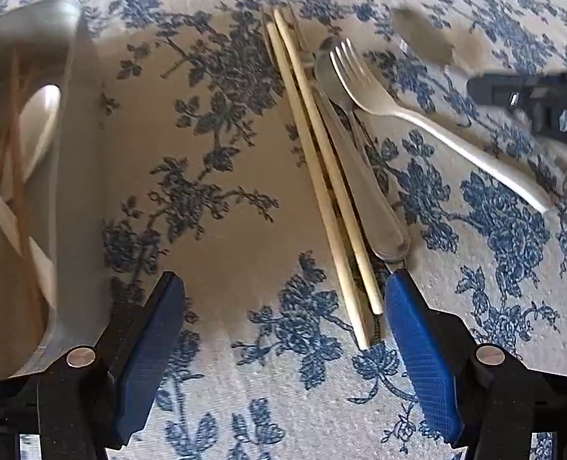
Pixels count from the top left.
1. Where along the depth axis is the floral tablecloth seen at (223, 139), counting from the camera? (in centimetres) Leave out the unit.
20
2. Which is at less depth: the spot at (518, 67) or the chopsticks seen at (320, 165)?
chopsticks seen at (320, 165)
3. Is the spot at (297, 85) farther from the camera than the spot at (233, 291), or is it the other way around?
spot at (297, 85)
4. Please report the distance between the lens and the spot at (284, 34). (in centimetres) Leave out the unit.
22
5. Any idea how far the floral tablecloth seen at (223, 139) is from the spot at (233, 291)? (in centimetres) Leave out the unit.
8
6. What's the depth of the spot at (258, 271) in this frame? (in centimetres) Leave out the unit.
17
